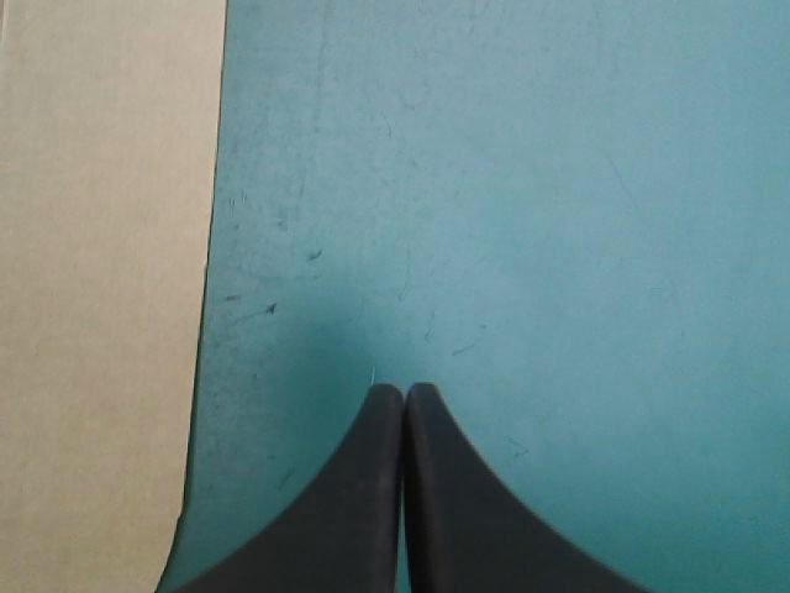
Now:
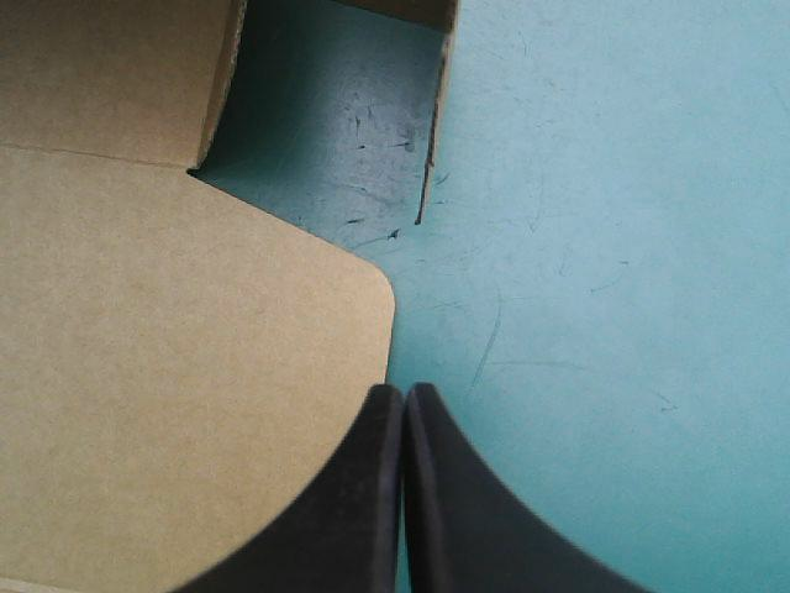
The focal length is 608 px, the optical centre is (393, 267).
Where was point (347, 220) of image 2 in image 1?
[225, 297]
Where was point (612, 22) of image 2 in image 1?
[469, 105]
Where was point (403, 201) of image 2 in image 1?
[278, 279]
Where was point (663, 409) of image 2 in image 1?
[517, 458]
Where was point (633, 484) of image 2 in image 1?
hidden
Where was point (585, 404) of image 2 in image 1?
hidden
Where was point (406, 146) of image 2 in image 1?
[280, 226]
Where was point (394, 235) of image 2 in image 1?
[271, 310]
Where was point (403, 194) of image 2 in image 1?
[278, 272]
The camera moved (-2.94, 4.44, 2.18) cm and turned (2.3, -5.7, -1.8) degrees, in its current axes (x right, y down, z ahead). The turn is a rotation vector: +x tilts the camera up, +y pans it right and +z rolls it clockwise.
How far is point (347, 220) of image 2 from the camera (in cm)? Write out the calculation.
Same point in image 1: (225, 297)
Lens distortion: small
Corrected for the turn = (225, 297) rotated by (-2.3, 5.7, 1.8) degrees = (287, 316)
Shift in y = 316 - 220 = 96 px
Pixels from centre = 316 - 267 = 49 px
Depth = (focal length * move down - pixels from centre * move ahead) / shift = (608 * 4.44 - 49 * 2.18) / 96 = (2699.52 - 106.82) / 96 = 2592.7 / 96 = 27.0 cm
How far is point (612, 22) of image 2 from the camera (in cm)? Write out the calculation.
Same point in image 1: (469, 105)
Lens distortion: small
Corrected for the turn = (469, 105) rotated by (-2.3, 5.7, 1.8) degrees = (535, 132)
Shift in y = 132 - 22 = 110 px
Pixels from centre = 132 - 267 = -135 px
Depth = (focal length * move down - pixels from centre * move ahead) / shift = (608 * 4.44 - (-135) * 2.18) / 110 = (2699.52 - (-294.3)) / 110 = 2993.82 / 110 = 27.2 cm
